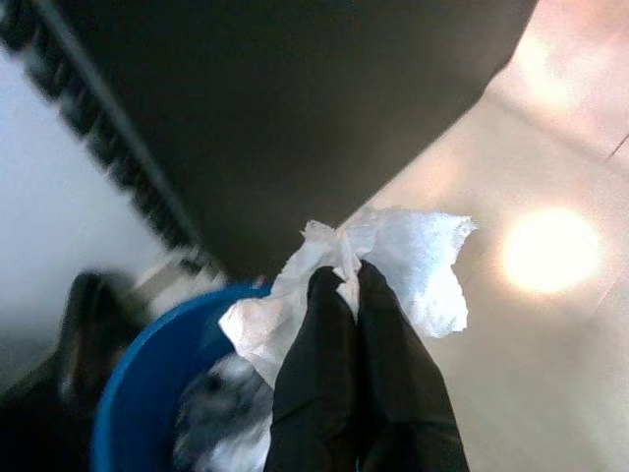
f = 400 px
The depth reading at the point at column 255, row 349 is 11 cm.
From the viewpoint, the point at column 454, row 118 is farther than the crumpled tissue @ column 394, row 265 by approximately 76 cm.
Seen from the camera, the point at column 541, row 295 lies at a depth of 75 cm.
